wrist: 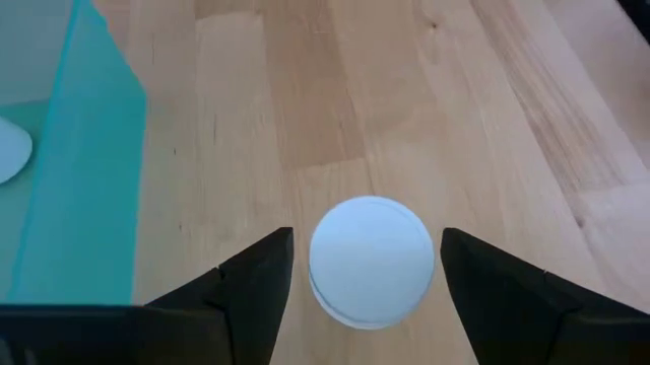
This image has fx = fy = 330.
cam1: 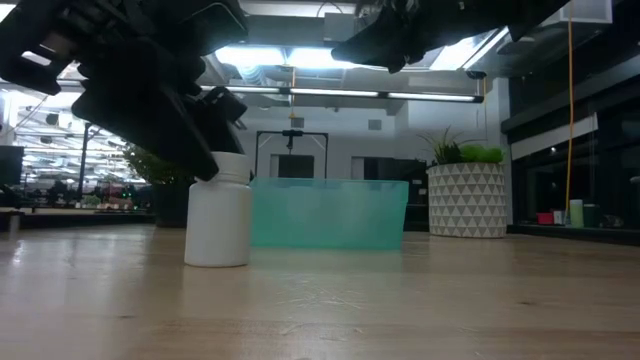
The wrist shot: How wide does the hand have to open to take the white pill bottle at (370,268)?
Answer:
35 mm
